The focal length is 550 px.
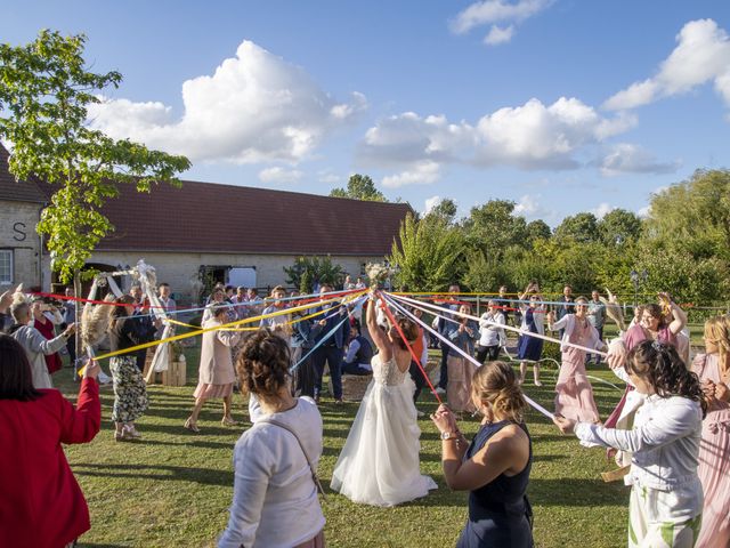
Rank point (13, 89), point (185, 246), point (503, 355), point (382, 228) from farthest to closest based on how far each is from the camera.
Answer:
point (382, 228) > point (185, 246) > point (503, 355) > point (13, 89)

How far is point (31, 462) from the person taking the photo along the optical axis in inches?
96.5

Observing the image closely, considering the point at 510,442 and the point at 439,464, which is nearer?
the point at 510,442

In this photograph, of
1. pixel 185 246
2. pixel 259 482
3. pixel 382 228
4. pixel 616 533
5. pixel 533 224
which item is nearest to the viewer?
pixel 259 482

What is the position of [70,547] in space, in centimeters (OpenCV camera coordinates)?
(-159, 148, 298)

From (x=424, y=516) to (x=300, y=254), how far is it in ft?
76.8

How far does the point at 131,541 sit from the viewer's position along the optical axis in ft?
14.6

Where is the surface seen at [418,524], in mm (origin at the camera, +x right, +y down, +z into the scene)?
(461, 2176, 4805)

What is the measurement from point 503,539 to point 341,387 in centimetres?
690

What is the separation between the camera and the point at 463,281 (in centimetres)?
2345

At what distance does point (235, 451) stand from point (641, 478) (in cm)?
230

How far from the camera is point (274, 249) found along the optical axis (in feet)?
88.9

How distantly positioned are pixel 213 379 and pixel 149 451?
3.94ft

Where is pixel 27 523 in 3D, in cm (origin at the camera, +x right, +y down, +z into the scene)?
(-148, 109, 242)

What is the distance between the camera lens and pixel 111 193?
35.0 feet

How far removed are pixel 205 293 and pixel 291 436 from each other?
22.3 metres

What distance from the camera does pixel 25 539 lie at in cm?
243

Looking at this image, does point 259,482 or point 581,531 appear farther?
point 581,531

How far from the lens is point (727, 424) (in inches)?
151

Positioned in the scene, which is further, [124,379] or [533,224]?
[533,224]

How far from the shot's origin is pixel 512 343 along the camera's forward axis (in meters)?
16.2

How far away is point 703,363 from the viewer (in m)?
4.27

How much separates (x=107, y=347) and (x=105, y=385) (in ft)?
16.1
